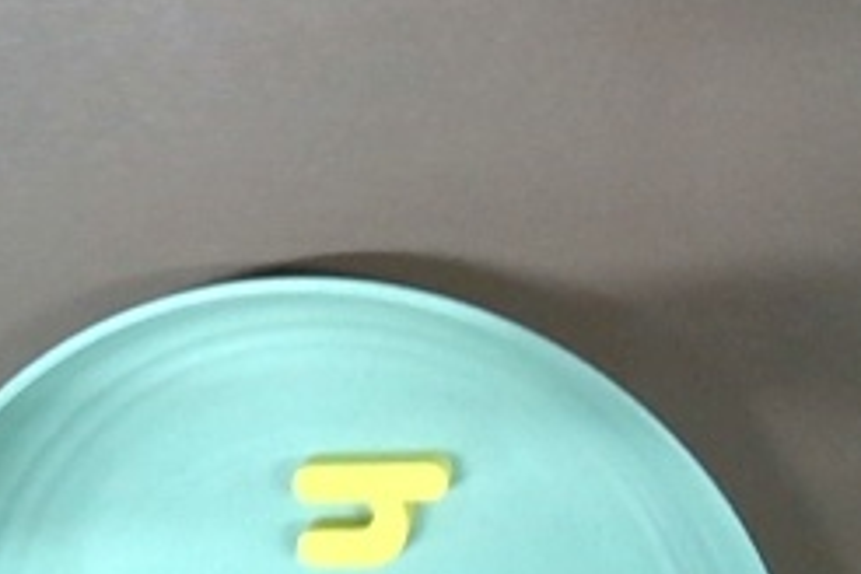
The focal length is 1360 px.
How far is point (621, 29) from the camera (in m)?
0.283
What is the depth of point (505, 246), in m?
0.293
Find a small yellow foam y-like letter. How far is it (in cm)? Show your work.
Position in the image: (383, 484)
Endpoints: (372, 456), (372, 565)
Apparent size = 565 - 456 = 109 px
Real size: about 2.4 cm
Distance from the camera = focal length * real size / apparent size = 1360 * 2.4 / 109 = 29.9 cm
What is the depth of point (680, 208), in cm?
28.7
